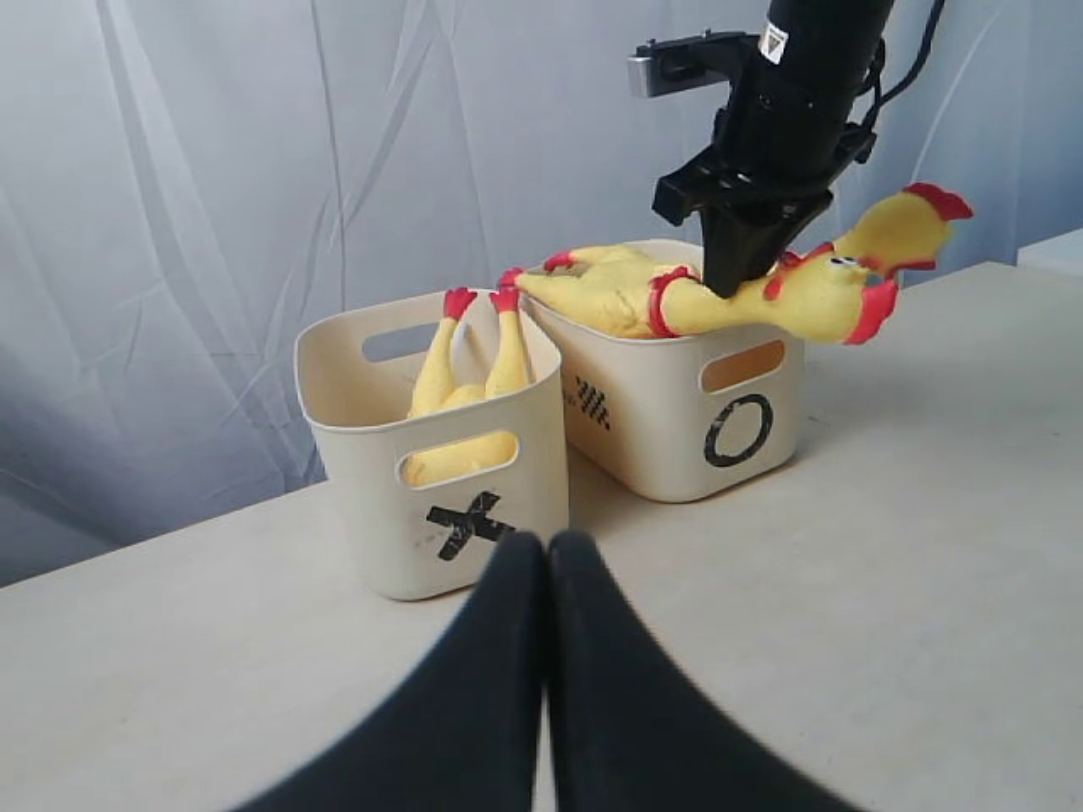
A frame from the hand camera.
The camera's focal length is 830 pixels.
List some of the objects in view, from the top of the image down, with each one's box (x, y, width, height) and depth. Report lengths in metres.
beige plastic bin: [525, 240, 279, 262], 0.605 m
beige plastic bin: [294, 291, 275, 310], 0.549 m

